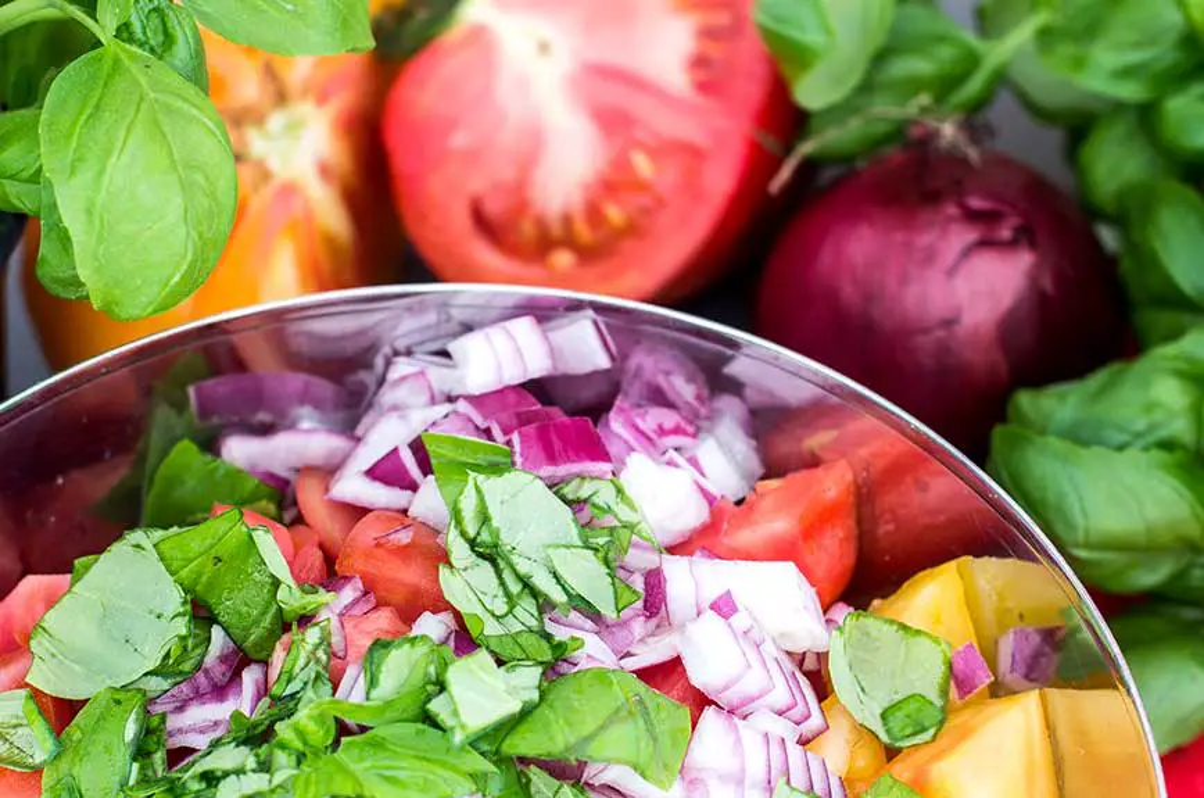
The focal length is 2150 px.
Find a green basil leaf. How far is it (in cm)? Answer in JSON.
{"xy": [138, 178], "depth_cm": 34.1}
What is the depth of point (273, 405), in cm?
41.3
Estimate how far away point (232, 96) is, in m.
0.497
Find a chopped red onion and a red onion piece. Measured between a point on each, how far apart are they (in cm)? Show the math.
Chopped red onion: at (751, 594), depth ≈ 37.0 cm
Red onion piece: at (502, 355), depth ≈ 39.6 cm
Offset in the image plane ≈ 6.0 cm
Depth offset = 39.6 − 37.0 = 2.6 cm
Straight-line distance = √(offset in the image plane² + depth offset²) = √(6.0² + 2.6²) = 6.5 cm
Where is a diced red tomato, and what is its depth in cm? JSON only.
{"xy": [792, 526], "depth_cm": 38.8}
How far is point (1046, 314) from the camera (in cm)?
48.6
